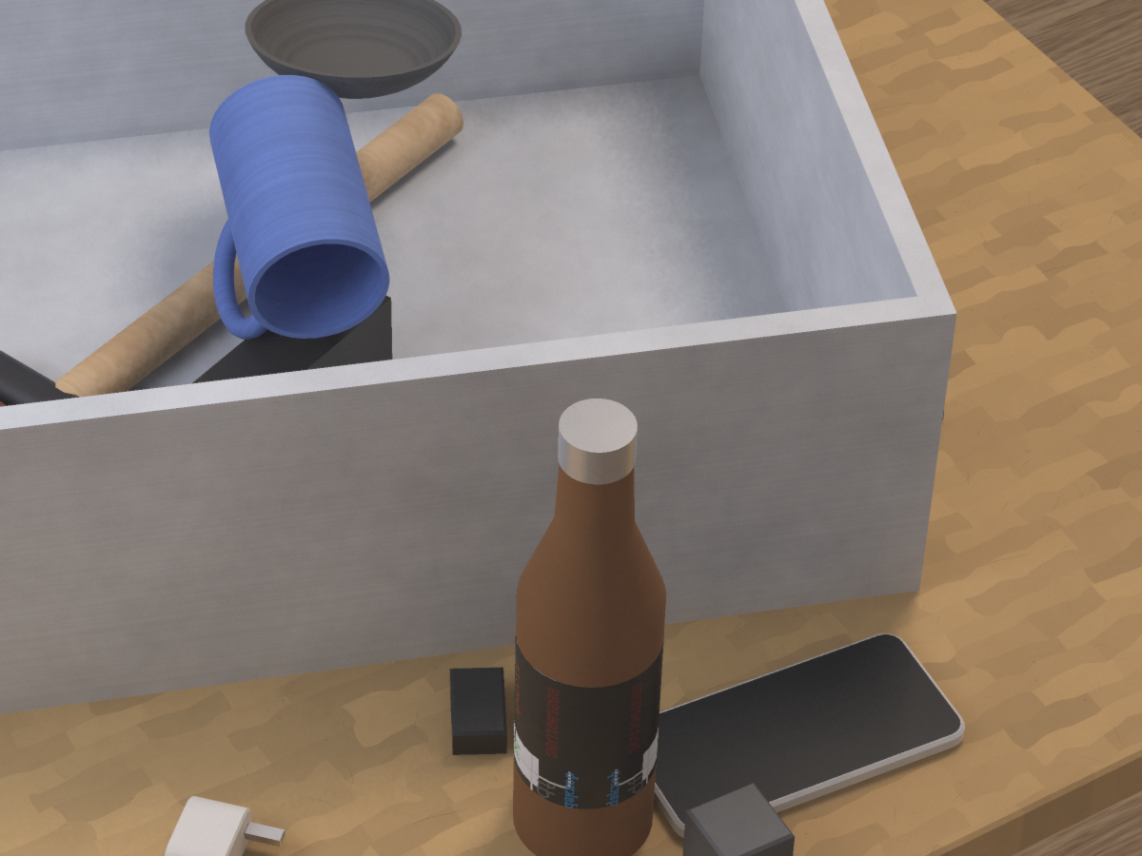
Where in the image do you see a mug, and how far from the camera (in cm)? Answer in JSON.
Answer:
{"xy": [290, 208], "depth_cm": 154.4}

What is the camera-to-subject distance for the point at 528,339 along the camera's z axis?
5.504 ft

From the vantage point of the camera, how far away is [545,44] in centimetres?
179.7

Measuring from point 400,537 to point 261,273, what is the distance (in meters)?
0.150

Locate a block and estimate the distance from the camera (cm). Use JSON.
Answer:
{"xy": [478, 710], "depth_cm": 148.5}

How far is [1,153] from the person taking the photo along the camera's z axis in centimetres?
177.2

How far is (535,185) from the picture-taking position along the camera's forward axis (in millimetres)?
1762

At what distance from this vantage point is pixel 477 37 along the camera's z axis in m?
1.785

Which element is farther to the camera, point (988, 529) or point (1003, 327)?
point (1003, 327)

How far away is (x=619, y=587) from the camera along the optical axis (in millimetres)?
1338

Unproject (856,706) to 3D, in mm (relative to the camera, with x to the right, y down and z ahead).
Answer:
(126, 122, 1501)

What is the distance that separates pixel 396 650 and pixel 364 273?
0.183 metres

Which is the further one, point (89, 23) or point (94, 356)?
point (89, 23)

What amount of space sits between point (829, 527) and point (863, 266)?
4.69 inches

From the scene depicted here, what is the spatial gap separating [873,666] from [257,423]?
1.001 feet

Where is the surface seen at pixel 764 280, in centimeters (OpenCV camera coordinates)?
(9.7, -7.4, 171.3)

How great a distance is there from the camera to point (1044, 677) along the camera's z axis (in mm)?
1527

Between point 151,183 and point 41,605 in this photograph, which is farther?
point 151,183

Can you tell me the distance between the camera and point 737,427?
146.7 centimetres
